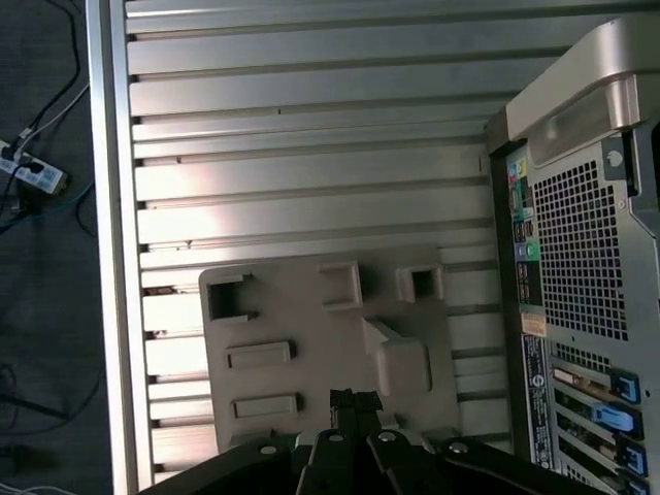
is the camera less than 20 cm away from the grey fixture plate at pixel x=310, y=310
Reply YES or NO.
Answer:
NO
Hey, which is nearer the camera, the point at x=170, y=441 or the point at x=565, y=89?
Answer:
Comparing the point at x=170, y=441 with the point at x=565, y=89, the nearer to the camera is the point at x=565, y=89.
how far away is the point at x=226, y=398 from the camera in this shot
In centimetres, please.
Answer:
The estimated depth of the point at x=226, y=398 from the camera is 35.9 cm.
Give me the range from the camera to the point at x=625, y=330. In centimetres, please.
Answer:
From where the picture was taken, the point at x=625, y=330 is about 23.4 cm away.
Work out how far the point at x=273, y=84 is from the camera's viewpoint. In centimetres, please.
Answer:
The distance from the camera to the point at x=273, y=84 comes out to 38.0 cm.
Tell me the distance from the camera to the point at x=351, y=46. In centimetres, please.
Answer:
The image puts the point at x=351, y=46 at a depth of 38.3 cm.
